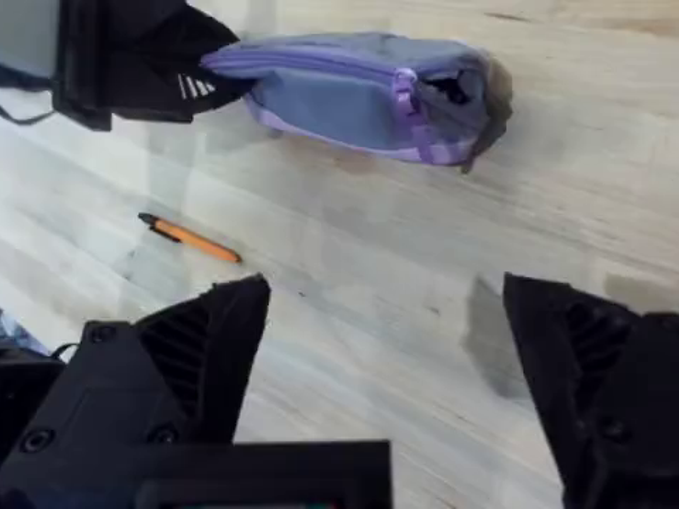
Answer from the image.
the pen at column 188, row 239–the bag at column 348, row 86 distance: 10.3 inches
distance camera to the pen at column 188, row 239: 20.0 inches
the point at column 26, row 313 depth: 26.9 inches
